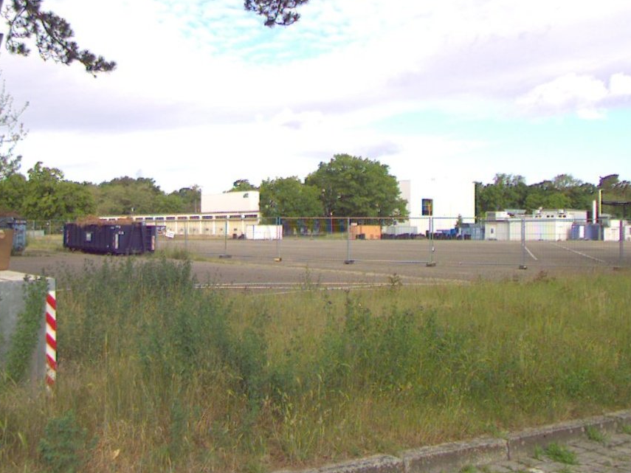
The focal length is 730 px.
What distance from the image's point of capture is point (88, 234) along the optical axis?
3771cm

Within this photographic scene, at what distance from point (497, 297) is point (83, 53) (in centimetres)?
908

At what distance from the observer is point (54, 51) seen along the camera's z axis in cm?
1445

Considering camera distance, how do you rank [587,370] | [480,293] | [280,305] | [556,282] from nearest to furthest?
[587,370], [280,305], [480,293], [556,282]

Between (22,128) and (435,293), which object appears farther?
(22,128)

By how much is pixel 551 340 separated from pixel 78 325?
5.11 meters

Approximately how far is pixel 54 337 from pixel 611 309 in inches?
303

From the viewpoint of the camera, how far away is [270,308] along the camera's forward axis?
10.2 metres

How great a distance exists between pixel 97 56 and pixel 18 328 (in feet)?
35.8

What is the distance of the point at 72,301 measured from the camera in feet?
25.9

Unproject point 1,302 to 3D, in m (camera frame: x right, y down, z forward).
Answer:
(-2.18, 0.45, 4.78)

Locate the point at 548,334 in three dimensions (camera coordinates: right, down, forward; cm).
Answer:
(267, 111, 928)

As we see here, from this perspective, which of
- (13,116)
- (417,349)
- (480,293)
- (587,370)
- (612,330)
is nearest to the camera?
(417,349)

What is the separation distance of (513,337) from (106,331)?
4635mm

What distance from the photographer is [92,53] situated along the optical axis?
14.3 meters

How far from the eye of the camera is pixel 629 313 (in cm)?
1074

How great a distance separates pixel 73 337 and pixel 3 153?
22991mm

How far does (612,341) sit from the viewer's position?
9172 mm

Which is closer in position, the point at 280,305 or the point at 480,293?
the point at 280,305

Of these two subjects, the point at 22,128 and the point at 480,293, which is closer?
the point at 480,293

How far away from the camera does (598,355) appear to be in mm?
8084

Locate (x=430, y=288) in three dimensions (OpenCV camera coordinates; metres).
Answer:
(1.82, 0.82, 12.65)

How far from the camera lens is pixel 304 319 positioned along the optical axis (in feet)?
29.3
